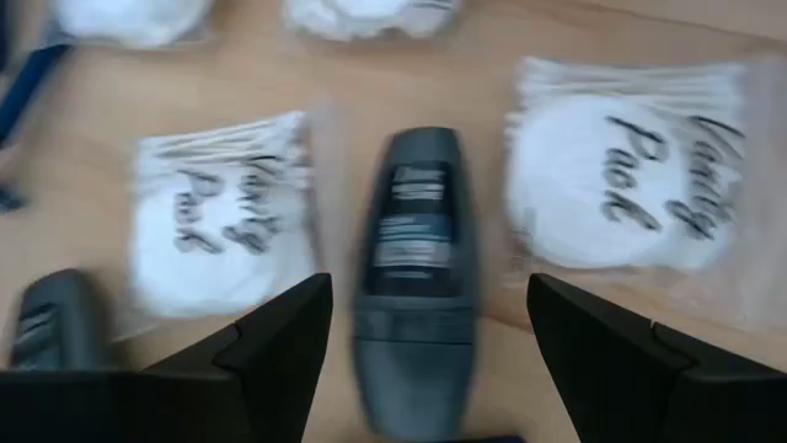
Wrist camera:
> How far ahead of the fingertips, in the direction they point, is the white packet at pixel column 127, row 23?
11.1 cm
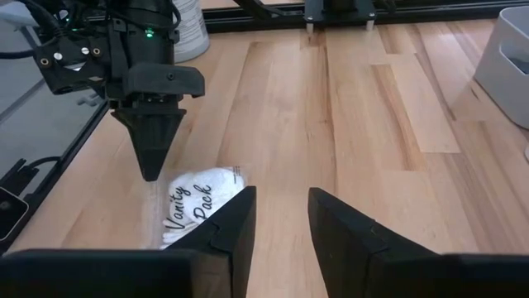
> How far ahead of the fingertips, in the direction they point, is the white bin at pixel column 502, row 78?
23.0 cm
